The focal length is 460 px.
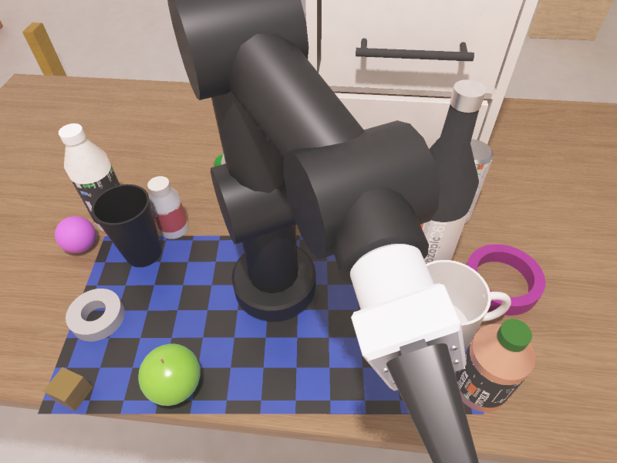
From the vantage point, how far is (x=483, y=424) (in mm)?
533

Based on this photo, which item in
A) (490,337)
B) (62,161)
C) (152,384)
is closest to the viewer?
(490,337)

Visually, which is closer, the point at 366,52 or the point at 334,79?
the point at 366,52

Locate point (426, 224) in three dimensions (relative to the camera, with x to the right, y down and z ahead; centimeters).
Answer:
(13.9, -0.9, 54.4)

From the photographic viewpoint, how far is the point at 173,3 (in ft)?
1.164

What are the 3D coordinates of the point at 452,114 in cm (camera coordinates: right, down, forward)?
(14.2, -11.6, 45.9)

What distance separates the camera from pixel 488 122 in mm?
706

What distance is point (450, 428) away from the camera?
0.751 ft

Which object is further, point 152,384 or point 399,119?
point 399,119

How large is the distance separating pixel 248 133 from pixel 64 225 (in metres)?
0.393

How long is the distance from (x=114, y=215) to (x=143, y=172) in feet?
0.592

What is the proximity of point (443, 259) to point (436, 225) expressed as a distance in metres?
0.074

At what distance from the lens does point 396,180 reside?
13.20 inches

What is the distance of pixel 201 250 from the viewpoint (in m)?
0.704

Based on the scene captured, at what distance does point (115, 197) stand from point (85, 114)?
0.387 metres

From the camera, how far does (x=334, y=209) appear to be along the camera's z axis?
324 mm

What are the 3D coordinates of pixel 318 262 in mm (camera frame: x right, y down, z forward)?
(15, 46, 686)

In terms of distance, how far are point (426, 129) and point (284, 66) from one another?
16.19 inches

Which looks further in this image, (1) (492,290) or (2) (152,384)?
(1) (492,290)

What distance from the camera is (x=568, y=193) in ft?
2.529

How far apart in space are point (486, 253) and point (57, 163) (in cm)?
74.7

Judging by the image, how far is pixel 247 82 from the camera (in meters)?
0.364

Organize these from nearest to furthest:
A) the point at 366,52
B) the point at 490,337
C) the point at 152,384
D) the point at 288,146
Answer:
the point at 288,146
the point at 490,337
the point at 152,384
the point at 366,52
